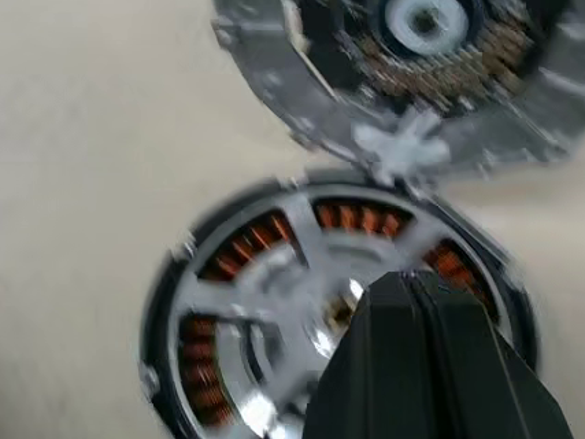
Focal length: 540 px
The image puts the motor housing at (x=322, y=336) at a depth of 0.122 metres.
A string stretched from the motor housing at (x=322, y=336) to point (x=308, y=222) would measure 0.035 metres.
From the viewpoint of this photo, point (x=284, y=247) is 0.140 metres away.
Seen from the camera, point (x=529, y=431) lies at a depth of 0.059 metres.
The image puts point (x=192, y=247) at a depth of 0.132 metres.
